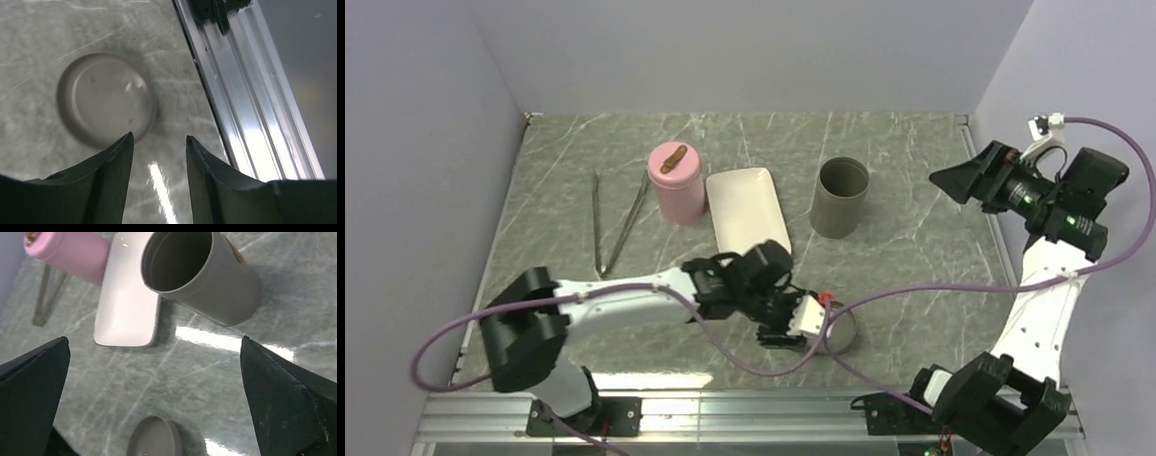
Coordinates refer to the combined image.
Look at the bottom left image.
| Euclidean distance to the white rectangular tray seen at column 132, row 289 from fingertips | 17.5 in |
